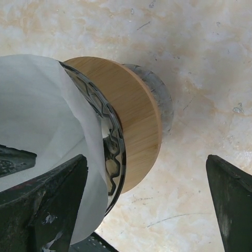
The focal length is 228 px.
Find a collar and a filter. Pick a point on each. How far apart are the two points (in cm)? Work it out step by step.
Collar: pixel (138, 112), depth ≈ 17.3 cm
Filter: pixel (10, 105), depth ≈ 13.1 cm
Gap across the image ≈ 7.2 cm
Depth gap = 17.3 - 13.1 = 4.2 cm
Total distance = sqrt(gap across the image^2 + depth gap^2) = sqrt(7.2^2 + 4.2^2) = 8.3 cm
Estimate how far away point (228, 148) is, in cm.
26.7
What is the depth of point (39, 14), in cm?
29.9
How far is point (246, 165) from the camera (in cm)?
26.5
